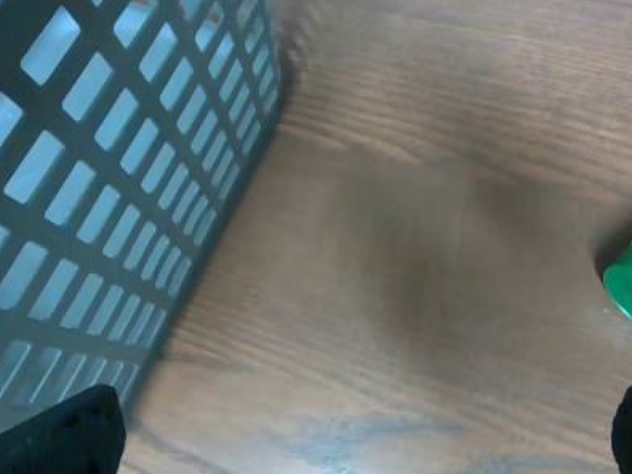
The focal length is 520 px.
how far pixel (420, 127) from pixel (151, 450)
[inches] Tell me briefly.
=> Roughly 12.1 in in a straight line.
how far pixel (458, 460) from pixel (447, 300)
[inches] Tell me briefly.
=> Roughly 4.1 in in a straight line.
how far pixel (264, 239) from pixel (504, 333)
[inches] Tell me briefly.
=> Roughly 7.4 in in a straight line.
Find the distance between pixel (264, 239) and the camera. [inches] Tell me briefly.
=> Somewhere near 15.7 in.
From this vantage point, how far off is pixel (504, 333)? [inches] Tell me briefly.
=> Depth: 13.7 in.
What's the distance from my viewpoint to pixel (434, 66)? [inches] Tell me briefly.
=> It's 16.9 in away.
how much deeper in the frame is pixel (420, 127) than pixel (458, 460)
[inches] Tell me briefly.
=> Just about 3.4 in.
What distance is pixel (447, 300) from the camera at? [inches] Tell me briefly.
=> Close to 14.2 in.
